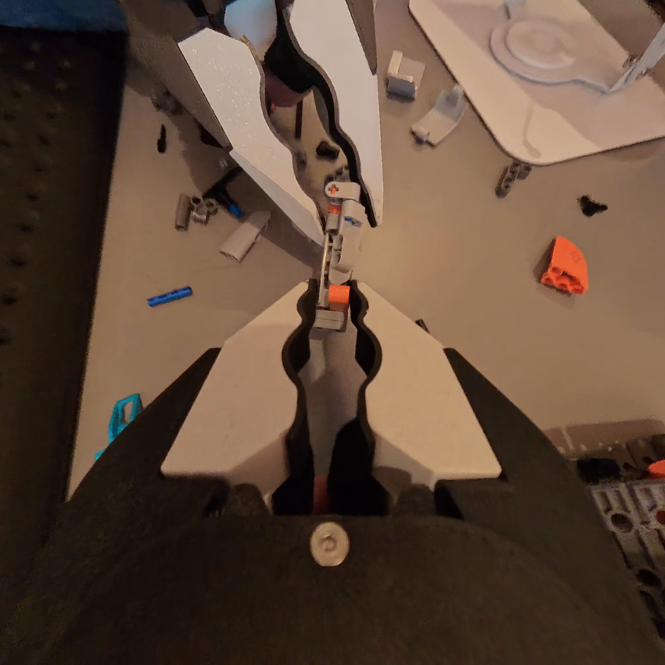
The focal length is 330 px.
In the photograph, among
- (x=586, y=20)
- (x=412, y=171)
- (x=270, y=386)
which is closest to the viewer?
(x=270, y=386)

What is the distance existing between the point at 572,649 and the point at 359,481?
132 millimetres

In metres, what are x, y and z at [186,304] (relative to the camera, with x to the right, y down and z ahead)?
(-0.086, -0.017, 0.193)

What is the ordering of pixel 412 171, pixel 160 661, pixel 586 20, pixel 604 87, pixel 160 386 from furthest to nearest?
pixel 586 20
pixel 604 87
pixel 412 171
pixel 160 386
pixel 160 661

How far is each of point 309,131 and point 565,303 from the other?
0.213 metres

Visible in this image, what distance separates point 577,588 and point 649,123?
0.365 meters

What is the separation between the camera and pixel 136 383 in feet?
0.583

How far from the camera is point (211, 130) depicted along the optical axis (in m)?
0.135

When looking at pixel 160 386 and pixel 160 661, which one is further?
pixel 160 386

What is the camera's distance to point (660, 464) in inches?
6.55

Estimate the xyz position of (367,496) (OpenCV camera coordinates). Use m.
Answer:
(0.017, 0.079, 0.167)

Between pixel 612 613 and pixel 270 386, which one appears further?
pixel 270 386

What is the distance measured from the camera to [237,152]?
13.9cm

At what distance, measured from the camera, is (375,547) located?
0.051 meters

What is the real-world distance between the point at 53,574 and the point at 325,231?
140mm

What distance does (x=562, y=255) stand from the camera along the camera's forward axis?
0.668 ft

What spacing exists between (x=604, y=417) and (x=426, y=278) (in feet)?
0.403

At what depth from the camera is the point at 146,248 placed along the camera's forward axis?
0.203 metres

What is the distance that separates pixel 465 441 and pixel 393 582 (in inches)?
1.26

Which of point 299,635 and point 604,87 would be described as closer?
point 299,635

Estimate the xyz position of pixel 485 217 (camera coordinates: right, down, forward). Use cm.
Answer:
(10.5, -8.0, 22.4)

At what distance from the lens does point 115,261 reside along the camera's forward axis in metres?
0.199

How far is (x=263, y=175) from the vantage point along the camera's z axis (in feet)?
0.477
